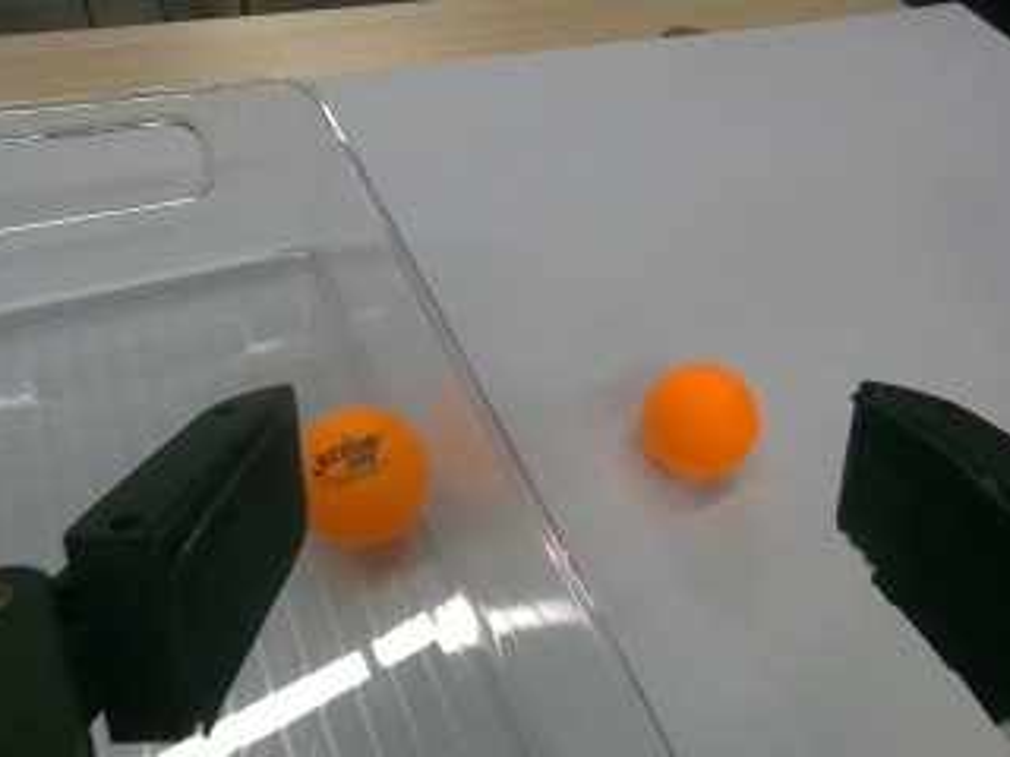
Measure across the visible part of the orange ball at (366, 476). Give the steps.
Actual size ≈ 3.9 cm
Opposite edges: (366, 405), (366, 544)
Size in the image = 544 - 405 = 139 px
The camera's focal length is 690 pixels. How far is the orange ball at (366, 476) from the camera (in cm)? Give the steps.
Depth = focal length · actual size / size in the image = 690 · 3.9 / 139 = 19.4 cm
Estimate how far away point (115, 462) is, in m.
0.216
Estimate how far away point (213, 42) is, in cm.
38.5
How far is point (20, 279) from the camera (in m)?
0.249
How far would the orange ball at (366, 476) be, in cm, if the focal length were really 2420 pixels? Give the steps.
Depth = focal length · actual size / size in the image = 2420 · 3.9 / 139 = 67.9 cm
